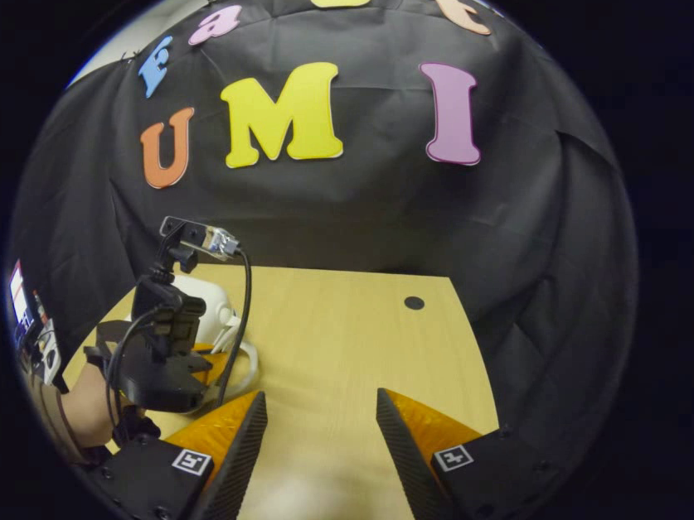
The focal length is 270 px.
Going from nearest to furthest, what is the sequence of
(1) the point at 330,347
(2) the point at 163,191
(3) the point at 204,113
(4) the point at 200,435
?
1. (4) the point at 200,435
2. (1) the point at 330,347
3. (3) the point at 204,113
4. (2) the point at 163,191

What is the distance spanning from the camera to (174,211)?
81.0 centimetres

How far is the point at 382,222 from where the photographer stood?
2.386ft

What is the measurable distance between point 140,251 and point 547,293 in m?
1.620

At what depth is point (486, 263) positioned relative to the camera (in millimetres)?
762

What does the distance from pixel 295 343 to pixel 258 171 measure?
1.715 feet

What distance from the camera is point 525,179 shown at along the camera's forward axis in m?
0.624

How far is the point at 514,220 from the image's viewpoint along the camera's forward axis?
0.685 metres

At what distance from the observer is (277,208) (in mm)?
743

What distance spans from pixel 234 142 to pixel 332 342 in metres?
0.654

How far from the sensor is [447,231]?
0.724 m

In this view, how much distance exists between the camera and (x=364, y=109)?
570 millimetres

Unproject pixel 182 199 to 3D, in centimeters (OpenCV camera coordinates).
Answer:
(-53.7, -25.7, 78.0)

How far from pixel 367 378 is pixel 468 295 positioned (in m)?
0.531

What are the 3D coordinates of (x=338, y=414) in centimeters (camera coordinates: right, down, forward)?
(-0.7, 28.5, 38.0)

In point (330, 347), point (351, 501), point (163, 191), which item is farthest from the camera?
point (163, 191)

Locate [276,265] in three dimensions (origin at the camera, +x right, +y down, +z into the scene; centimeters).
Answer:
(-22.5, 1.6, 85.6)

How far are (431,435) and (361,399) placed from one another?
1.239 feet

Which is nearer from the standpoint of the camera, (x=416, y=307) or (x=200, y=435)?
(x=200, y=435)

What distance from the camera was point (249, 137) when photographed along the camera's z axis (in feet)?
2.120

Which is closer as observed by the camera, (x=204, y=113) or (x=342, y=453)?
(x=342, y=453)

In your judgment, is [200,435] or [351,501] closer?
[200,435]

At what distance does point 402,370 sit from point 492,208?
1.782ft
